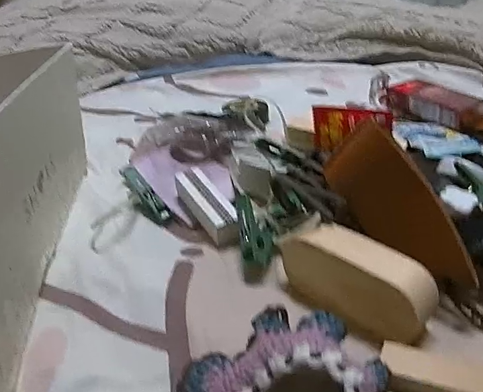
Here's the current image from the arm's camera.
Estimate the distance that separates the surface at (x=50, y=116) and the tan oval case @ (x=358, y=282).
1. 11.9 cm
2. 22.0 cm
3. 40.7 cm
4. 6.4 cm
2
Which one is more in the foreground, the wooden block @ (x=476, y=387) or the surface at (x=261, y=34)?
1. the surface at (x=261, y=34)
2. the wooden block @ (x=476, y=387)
2
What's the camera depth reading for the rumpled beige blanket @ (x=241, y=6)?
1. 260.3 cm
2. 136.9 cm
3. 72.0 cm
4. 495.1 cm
3
